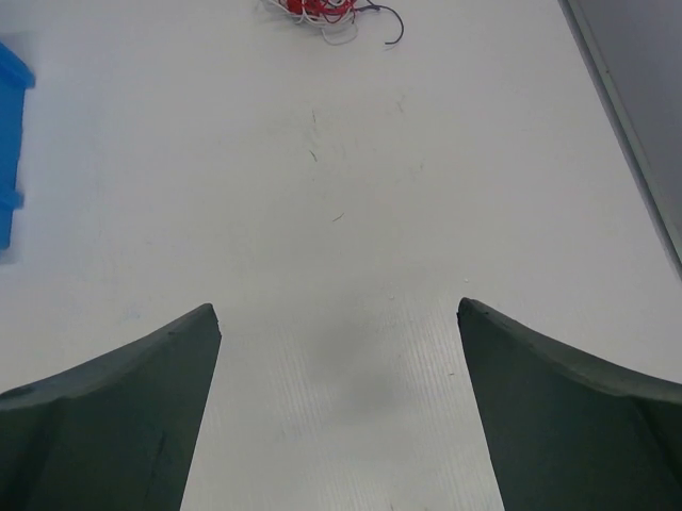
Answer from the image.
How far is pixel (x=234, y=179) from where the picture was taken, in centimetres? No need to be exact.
41 cm

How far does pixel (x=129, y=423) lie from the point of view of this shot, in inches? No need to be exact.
3 in

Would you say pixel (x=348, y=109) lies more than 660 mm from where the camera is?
Nope

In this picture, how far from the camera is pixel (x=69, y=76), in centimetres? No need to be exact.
44 cm

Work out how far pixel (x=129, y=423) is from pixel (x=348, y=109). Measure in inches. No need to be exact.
15 in

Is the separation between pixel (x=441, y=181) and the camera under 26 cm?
Nope

